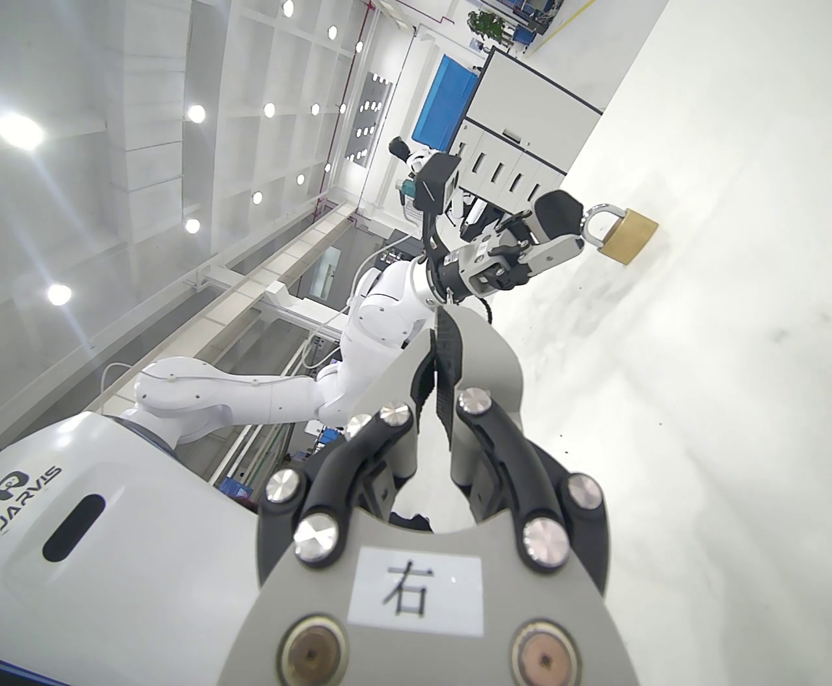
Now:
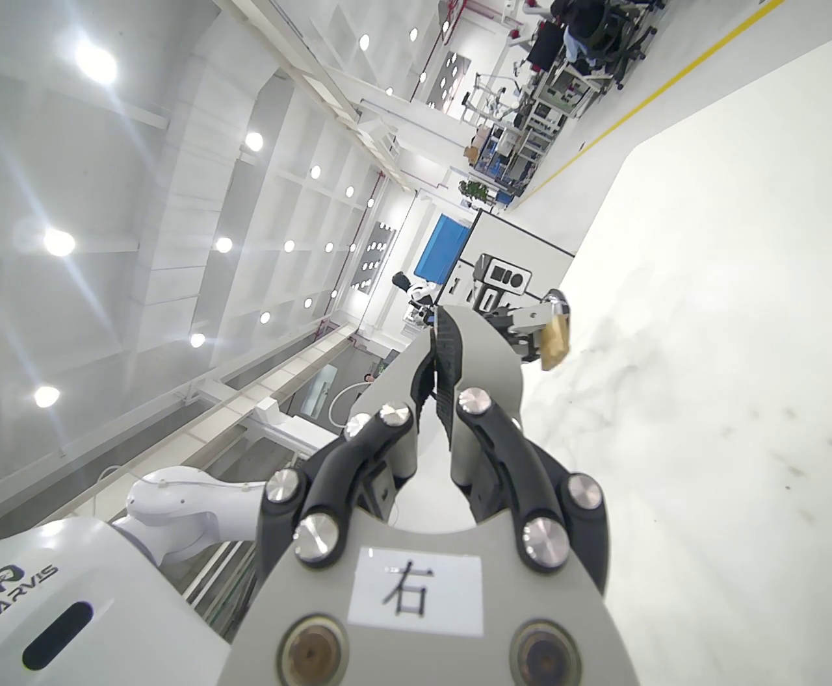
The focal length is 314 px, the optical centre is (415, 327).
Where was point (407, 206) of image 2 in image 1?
[405, 50]
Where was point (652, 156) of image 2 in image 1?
out of view
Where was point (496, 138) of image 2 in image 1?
out of view
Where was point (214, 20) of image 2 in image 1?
out of view
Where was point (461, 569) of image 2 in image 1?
on the gripper
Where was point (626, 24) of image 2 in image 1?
out of view
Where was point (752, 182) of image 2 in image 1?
out of view
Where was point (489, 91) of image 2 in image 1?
out of view
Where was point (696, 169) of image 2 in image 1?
out of view
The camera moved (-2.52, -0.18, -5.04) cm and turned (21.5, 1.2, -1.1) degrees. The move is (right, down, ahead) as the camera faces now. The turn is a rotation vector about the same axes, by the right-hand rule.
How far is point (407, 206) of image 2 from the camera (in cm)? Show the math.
Match in image 1: (405, 50)
Lens distortion: too large to triangulate
Estimated depth ≈ 717.7 cm
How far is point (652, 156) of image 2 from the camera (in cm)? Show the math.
Match in image 1: out of view, so can't triangulate
Estimated depth ≈ 46.1 cm
